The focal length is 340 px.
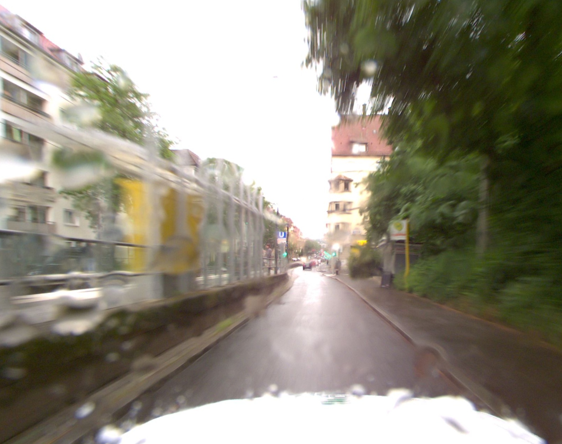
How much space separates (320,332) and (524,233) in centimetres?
538

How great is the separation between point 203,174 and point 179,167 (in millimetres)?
1248

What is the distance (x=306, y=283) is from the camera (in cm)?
2585

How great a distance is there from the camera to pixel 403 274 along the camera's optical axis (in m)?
17.1

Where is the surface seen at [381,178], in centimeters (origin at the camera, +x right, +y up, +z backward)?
(253, 106, -857)

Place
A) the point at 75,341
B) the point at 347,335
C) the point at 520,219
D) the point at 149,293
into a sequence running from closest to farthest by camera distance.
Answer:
the point at 75,341, the point at 149,293, the point at 347,335, the point at 520,219

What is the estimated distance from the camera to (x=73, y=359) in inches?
146

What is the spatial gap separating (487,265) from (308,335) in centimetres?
553

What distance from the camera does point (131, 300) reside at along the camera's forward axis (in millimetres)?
5518

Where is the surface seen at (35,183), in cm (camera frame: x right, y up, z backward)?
(-1960, 282, -3078)

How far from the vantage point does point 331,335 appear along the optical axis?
6.91 metres

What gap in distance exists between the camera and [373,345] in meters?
5.94

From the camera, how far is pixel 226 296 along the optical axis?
29.6 ft

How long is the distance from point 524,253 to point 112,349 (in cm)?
862

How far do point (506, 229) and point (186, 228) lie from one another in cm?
771

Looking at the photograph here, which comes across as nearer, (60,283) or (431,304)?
(431,304)

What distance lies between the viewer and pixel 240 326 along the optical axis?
27.2 feet

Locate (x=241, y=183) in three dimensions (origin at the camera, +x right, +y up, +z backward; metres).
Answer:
(-1.23, 1.22, -11.87)

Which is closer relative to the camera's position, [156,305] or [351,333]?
[156,305]

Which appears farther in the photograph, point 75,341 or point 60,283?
point 60,283

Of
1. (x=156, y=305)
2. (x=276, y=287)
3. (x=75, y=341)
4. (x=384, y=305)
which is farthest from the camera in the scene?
(x=276, y=287)

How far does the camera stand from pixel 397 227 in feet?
52.0

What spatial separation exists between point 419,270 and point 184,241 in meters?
10.5
